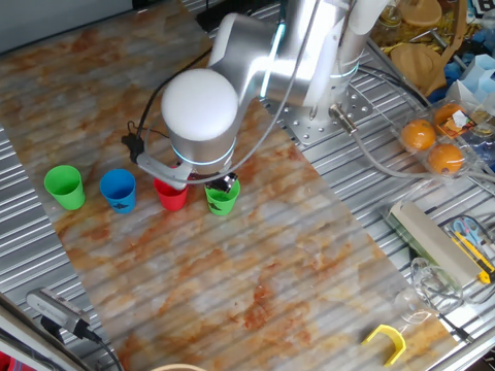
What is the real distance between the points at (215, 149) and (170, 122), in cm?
9.3
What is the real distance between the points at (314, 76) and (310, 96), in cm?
2.8
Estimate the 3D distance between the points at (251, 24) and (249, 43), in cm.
3.6
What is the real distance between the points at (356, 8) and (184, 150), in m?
0.487
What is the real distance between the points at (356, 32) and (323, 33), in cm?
40.3
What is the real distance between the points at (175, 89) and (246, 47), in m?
0.125
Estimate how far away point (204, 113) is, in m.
0.550
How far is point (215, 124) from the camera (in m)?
0.553
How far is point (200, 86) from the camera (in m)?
0.554
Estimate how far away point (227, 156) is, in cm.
72.0
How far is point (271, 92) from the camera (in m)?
0.652
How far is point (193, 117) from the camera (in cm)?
55.0
